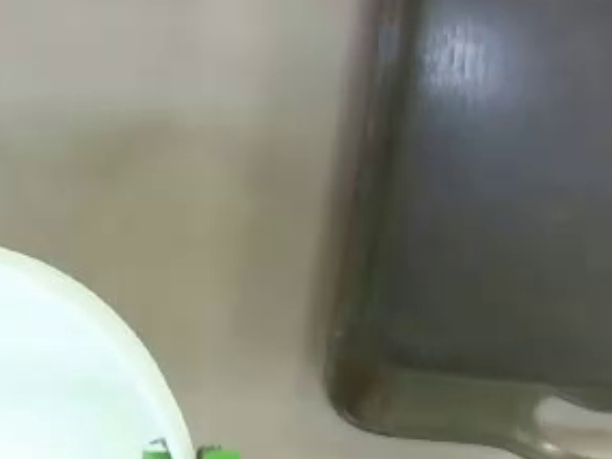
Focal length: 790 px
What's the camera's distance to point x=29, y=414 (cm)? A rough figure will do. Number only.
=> 16
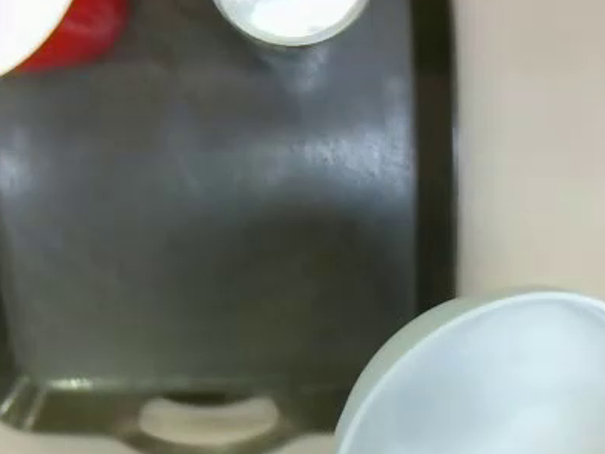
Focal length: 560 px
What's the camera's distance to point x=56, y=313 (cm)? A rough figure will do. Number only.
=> 31
